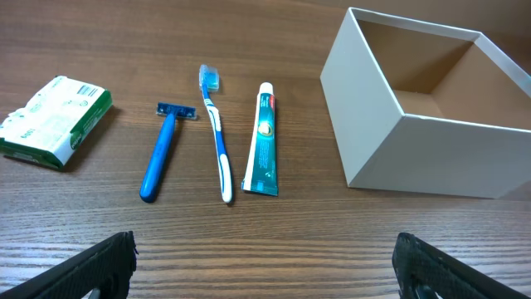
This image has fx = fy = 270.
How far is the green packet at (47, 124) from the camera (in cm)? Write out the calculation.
Physical span: about 8.7 cm
Edges: (21, 159), (81, 82)
Span in pixels = sqrt((81 - 21)^2 + (159 - 82)^2) = 98 px
Distance = focal length * physical span / span in pixels = 270 * 8.7 / 98 = 24.0 cm
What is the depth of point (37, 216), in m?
0.205
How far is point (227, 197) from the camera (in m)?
0.237
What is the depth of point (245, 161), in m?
0.275
